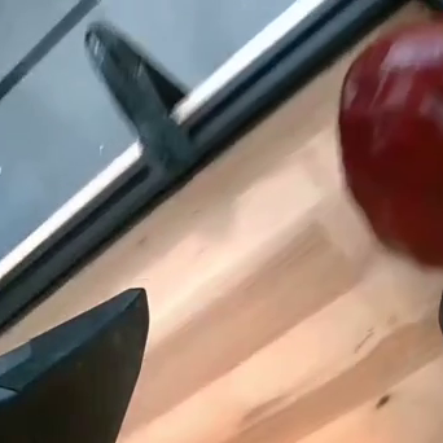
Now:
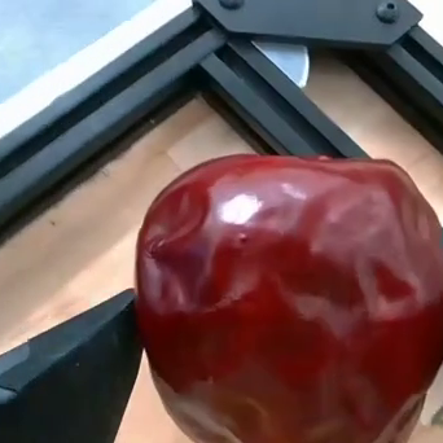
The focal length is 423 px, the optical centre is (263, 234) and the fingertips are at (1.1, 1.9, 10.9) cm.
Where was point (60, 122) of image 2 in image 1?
[315, 25]
